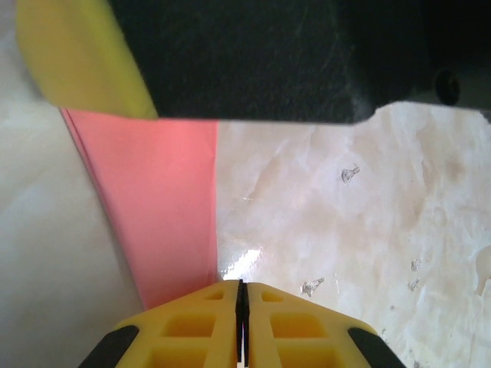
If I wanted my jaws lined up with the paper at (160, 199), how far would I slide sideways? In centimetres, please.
I'd say 2.4 centimetres left.
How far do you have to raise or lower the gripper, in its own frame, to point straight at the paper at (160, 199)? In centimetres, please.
Shift 3.0 centimetres up.
